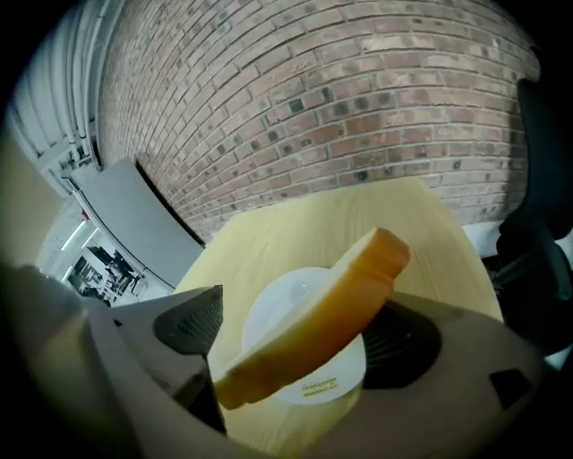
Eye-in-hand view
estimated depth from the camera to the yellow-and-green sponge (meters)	Not found.
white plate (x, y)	column 271, row 303
